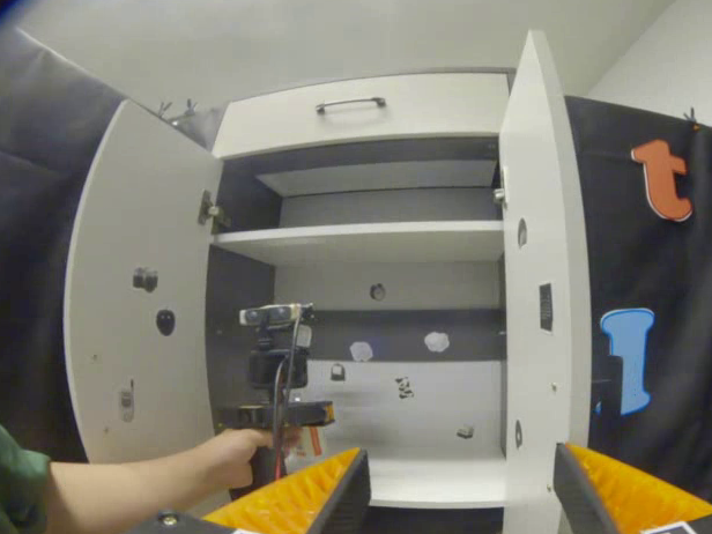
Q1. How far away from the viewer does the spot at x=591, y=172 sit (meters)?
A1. 0.82 meters

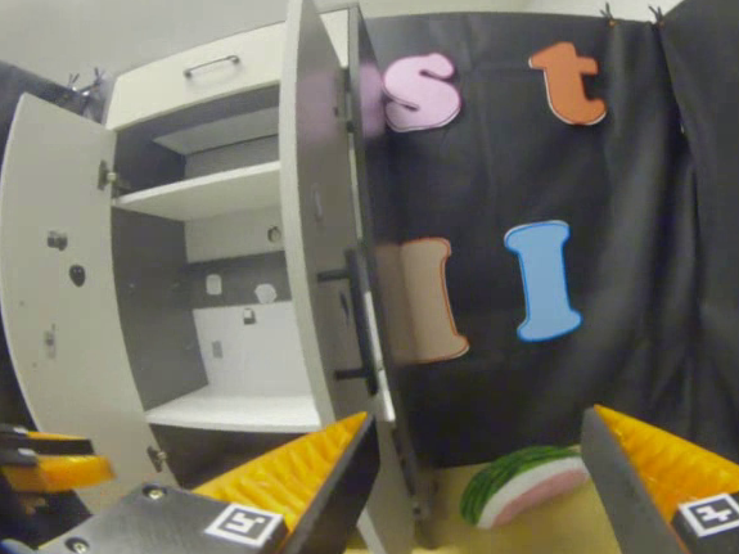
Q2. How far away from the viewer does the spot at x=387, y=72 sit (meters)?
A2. 0.95 meters

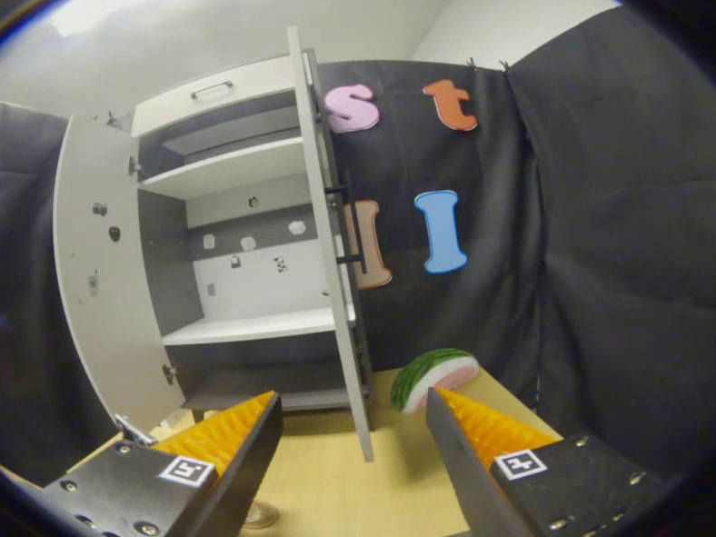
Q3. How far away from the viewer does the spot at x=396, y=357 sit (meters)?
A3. 1.03 meters

